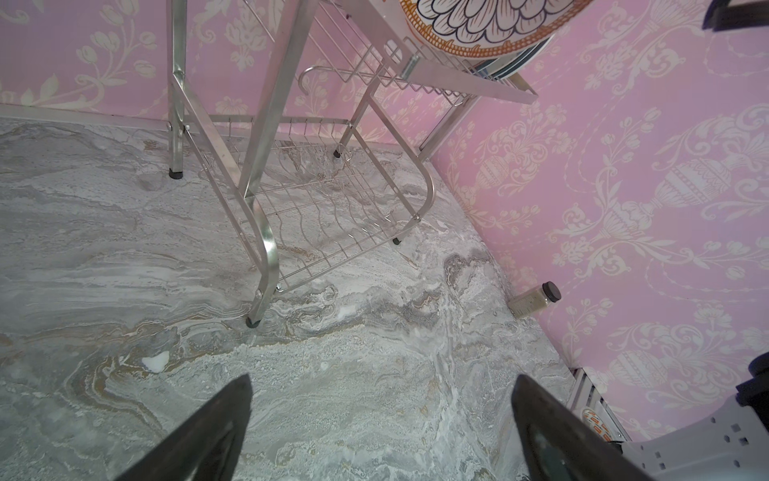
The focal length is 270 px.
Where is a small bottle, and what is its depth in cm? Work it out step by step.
Position in the image: (540, 296)
Opposite edges: (511, 312), (557, 288)
Size in pixels = √((557 − 511)² + (312 − 288)²) = 52 px
Real size ≈ 11.3 cm
Depth = focal length × real size ÷ size in pixels = 270 × 11.3 ÷ 52 = 58.7 cm
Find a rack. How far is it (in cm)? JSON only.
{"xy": [319, 197], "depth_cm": 51.1}
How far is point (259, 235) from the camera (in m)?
0.24
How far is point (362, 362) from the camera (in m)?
0.39
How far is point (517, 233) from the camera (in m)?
0.76
